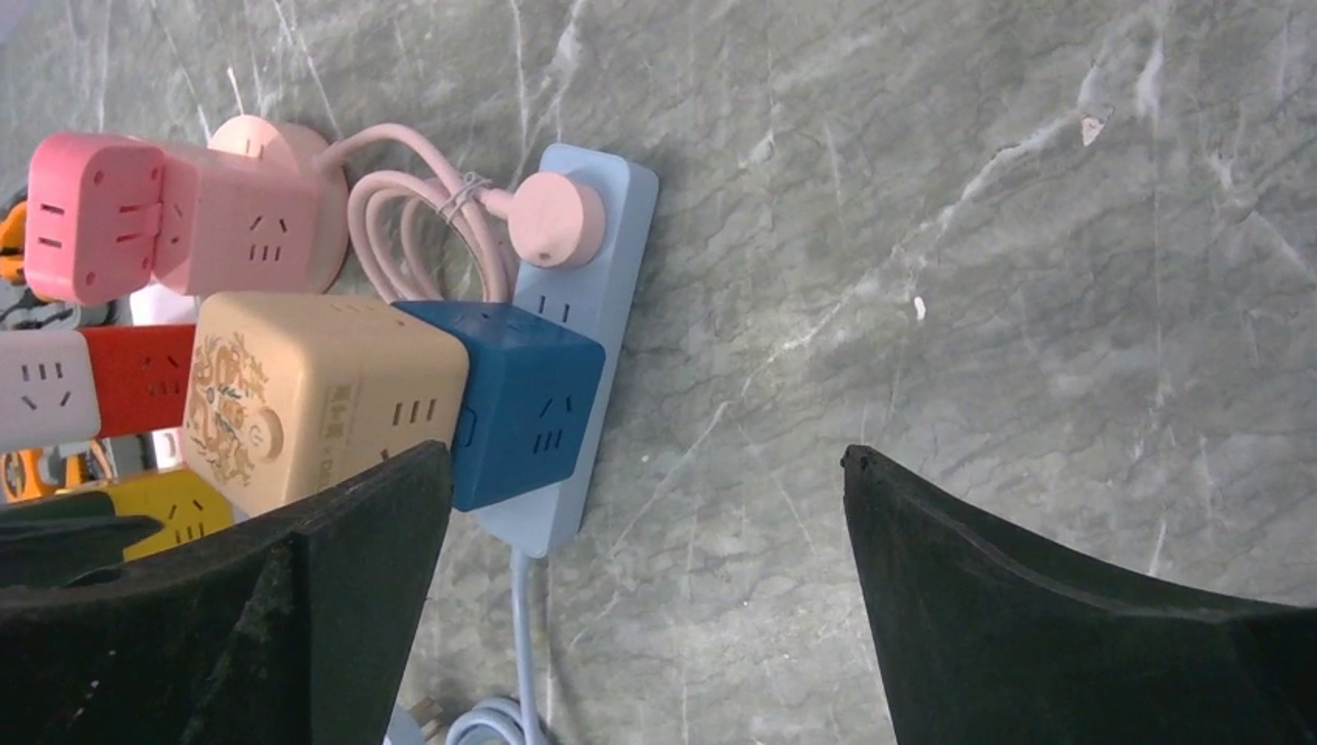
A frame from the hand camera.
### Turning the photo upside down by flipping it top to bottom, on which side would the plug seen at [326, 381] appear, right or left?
left

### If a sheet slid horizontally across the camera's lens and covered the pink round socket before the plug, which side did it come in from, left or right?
right

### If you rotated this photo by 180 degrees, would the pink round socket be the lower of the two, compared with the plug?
yes

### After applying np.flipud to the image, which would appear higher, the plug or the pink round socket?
the plug

